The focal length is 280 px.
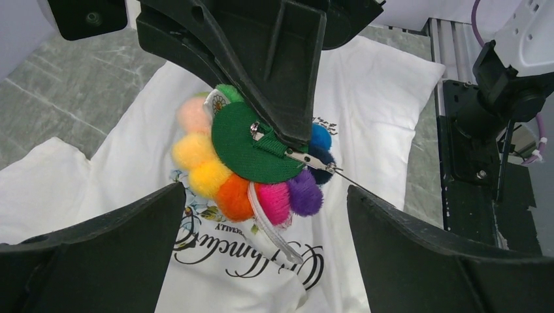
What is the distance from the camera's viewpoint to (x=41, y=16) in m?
0.502

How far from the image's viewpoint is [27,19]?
18.93 inches

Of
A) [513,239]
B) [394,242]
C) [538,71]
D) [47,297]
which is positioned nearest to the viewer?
[47,297]

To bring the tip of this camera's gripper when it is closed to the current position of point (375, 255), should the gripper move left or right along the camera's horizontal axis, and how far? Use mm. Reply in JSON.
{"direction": "right", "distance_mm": 43}

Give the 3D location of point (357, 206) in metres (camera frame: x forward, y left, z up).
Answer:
(0.129, -0.037, -0.022)

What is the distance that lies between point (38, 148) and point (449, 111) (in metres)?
0.624

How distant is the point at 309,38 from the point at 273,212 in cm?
9.8

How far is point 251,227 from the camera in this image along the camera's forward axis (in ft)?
1.158

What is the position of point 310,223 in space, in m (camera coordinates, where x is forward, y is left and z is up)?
(0.360, -0.044, -0.084)

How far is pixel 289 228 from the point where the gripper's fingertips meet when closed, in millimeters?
219

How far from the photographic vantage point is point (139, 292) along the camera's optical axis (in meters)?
0.102

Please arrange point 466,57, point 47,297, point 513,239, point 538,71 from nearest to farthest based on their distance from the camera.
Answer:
point 47,297
point 538,71
point 513,239
point 466,57

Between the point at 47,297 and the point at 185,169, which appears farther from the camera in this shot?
the point at 185,169

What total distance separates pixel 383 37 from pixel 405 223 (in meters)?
0.567

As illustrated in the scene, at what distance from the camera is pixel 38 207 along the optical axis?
1.150ft

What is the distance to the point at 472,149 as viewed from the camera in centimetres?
41.8

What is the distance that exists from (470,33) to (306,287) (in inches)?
23.84

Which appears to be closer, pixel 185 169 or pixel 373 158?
pixel 185 169

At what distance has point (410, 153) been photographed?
1.387 feet

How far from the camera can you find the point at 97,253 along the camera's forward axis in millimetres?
77

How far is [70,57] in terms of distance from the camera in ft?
1.610

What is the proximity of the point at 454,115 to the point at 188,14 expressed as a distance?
455 millimetres

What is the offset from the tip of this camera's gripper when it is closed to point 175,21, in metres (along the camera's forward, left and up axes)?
(0.006, 0.050, 0.093)

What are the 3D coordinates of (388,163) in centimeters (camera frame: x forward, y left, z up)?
(40.6, -16.2, -0.8)

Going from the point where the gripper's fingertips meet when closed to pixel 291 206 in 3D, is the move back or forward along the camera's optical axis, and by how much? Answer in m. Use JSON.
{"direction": "back", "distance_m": 0.038}
